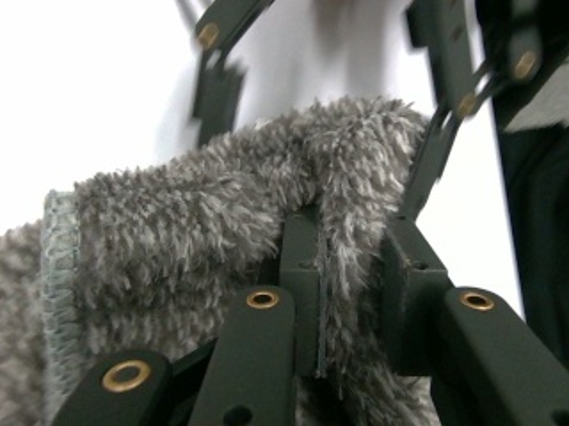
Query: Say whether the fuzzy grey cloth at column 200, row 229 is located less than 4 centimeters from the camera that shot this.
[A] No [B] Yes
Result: A
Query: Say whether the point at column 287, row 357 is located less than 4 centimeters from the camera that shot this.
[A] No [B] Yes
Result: A
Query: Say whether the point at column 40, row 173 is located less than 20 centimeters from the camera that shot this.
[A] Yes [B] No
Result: A
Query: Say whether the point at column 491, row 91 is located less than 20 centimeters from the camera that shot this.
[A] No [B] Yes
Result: B
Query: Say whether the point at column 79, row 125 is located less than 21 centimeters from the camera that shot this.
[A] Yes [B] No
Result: A
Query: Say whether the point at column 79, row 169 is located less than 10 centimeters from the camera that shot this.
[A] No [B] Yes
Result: A
